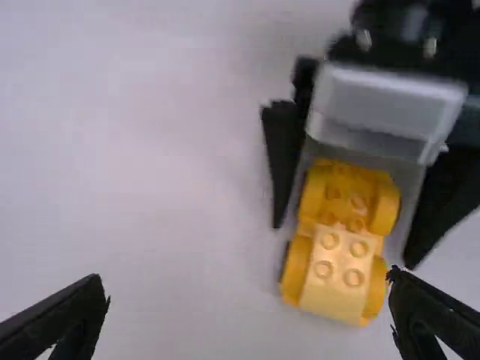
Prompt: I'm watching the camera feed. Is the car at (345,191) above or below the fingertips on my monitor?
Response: above

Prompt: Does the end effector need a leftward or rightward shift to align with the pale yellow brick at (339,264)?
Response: right

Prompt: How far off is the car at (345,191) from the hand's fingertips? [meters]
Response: 0.115 meters

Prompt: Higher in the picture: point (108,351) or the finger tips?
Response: the finger tips

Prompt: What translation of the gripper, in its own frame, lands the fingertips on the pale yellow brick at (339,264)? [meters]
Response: right by 0.050 meters, then down by 0.036 meters, then forward by 0.052 meters

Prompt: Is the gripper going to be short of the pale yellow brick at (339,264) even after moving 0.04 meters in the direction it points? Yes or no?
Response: yes

